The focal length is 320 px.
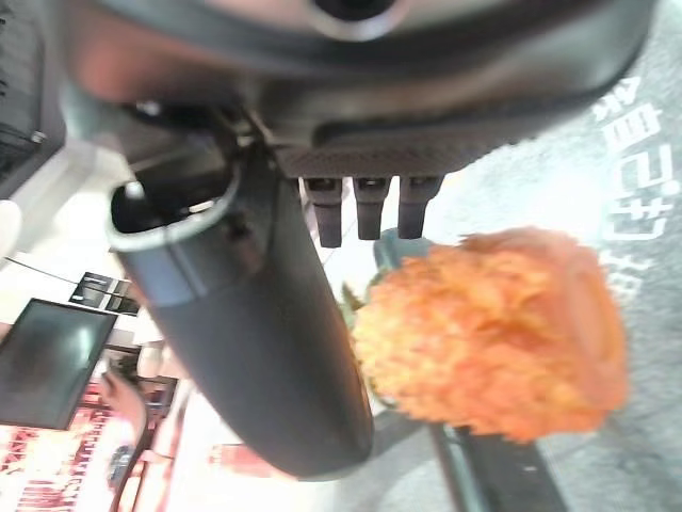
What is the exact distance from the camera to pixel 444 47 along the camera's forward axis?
0.039m

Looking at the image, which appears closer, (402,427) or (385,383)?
(385,383)

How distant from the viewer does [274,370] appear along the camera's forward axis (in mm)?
66

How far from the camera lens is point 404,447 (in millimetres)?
224

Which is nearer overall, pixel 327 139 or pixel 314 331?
pixel 327 139

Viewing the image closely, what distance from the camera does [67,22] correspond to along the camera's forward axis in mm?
40

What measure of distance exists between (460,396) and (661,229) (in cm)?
12.0

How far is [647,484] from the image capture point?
0.405 feet

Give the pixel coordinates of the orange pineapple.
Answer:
[496,332]

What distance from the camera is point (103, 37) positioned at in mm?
39

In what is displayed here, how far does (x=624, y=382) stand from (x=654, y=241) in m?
0.075

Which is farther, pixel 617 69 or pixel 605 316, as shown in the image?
pixel 605 316

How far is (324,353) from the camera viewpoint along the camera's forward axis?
76 mm

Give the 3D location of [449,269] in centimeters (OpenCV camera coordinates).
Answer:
(4.2, 0.1, 12.1)

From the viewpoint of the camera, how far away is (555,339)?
96mm

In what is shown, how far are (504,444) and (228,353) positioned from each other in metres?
0.175

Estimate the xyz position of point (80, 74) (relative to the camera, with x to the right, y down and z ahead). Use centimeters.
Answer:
(-3.6, -2.7, 4.4)
